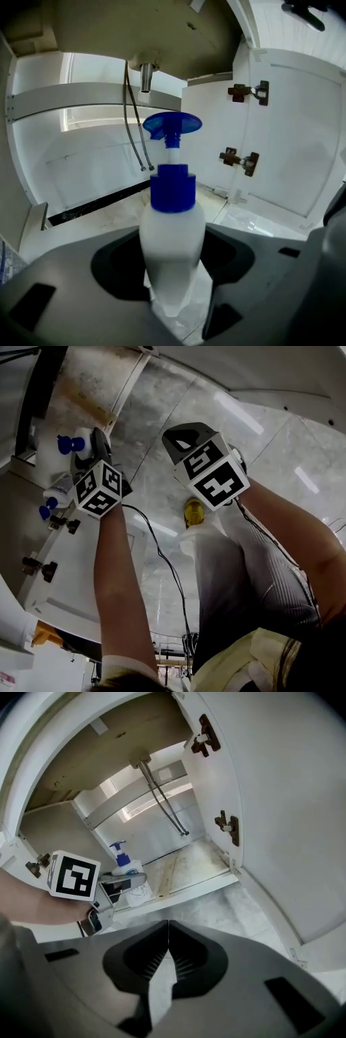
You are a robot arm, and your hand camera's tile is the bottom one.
Depth reading at the bottle seen at (122, 866), in cm? Just the number. 22.6
Does pixel (170, 840) fall at a range of less than 40 centimetres from the camera? Answer yes or no. No
How far into the scene is pixel (228, 939), counting from the camera, in cm? Just the number. 6.0
Depth-wise, which is further back, pixel (249, 872) or pixel (191, 920)? pixel (191, 920)
